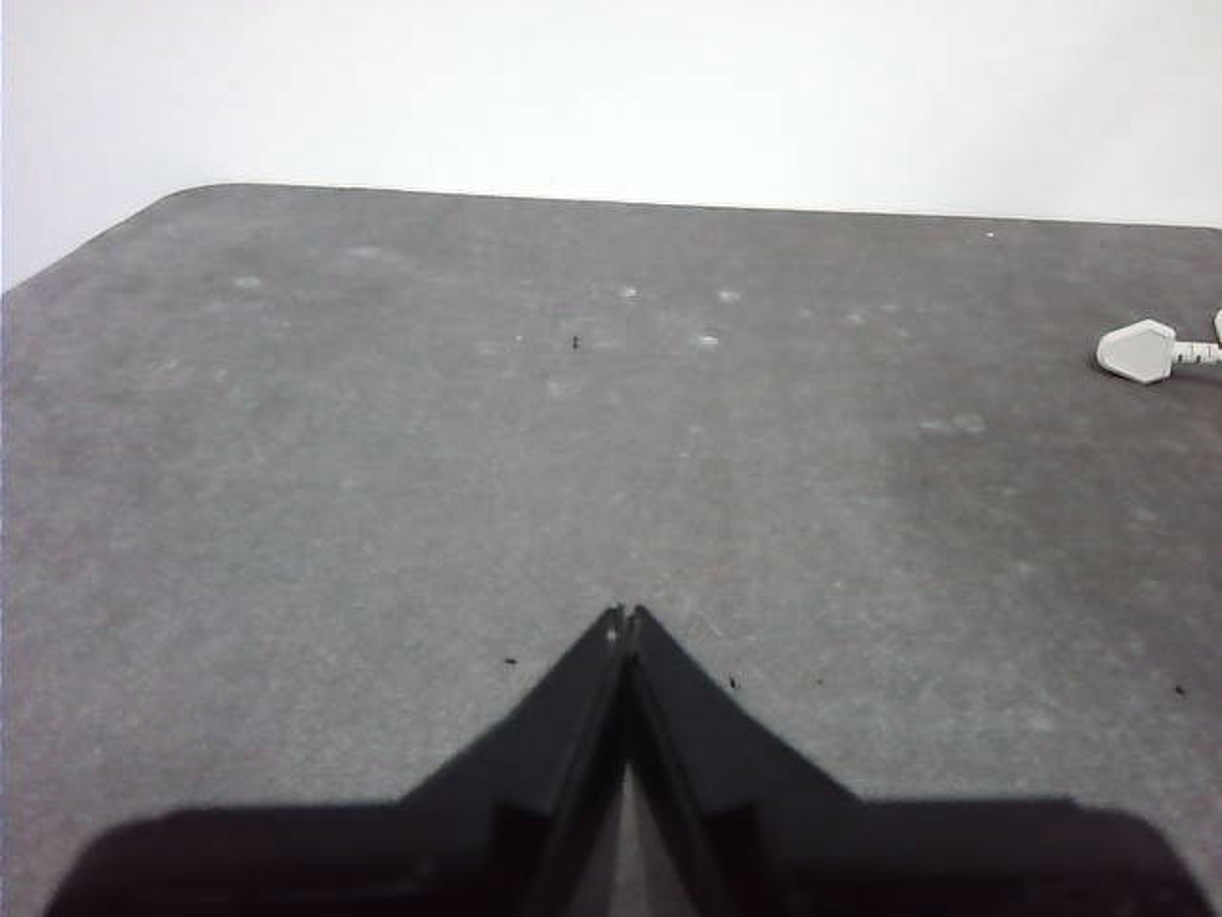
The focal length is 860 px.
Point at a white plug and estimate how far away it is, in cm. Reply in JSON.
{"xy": [1140, 350], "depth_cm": 46.8}
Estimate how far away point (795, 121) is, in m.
0.686
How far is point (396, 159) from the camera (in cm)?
70.8
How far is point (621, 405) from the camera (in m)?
0.428
